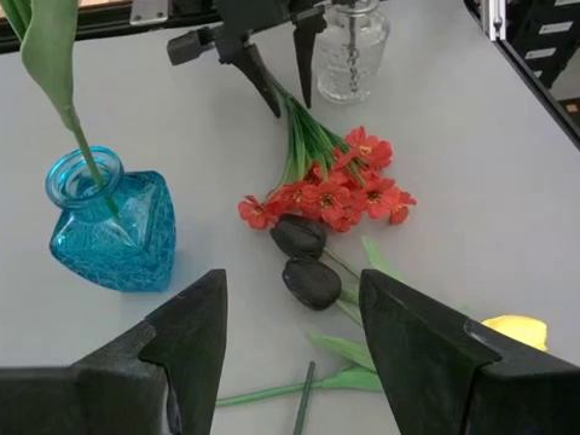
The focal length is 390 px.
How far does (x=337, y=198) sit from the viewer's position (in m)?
0.305

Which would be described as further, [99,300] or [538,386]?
[99,300]

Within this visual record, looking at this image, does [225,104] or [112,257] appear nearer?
[112,257]

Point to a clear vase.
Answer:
(351, 53)

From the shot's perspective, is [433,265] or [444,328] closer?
[444,328]

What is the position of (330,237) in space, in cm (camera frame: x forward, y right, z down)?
(34.4, 3.4, 1.7)

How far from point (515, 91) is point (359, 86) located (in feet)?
0.566

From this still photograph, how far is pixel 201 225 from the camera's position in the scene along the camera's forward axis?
1.153ft

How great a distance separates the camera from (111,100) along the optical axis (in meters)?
0.445

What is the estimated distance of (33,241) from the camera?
0.342 metres

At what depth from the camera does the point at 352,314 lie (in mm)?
306

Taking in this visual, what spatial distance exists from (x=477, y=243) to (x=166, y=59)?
0.411 metres

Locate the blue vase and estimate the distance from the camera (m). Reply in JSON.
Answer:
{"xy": [112, 226], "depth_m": 0.234}

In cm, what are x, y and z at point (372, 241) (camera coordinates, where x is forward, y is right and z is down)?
(34.3, 7.0, 2.0)

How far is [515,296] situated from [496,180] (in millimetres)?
115

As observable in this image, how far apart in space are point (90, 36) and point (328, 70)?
340 millimetres

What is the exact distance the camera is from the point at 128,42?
50.5 cm

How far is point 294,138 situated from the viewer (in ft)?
1.297

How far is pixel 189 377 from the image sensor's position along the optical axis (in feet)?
0.218
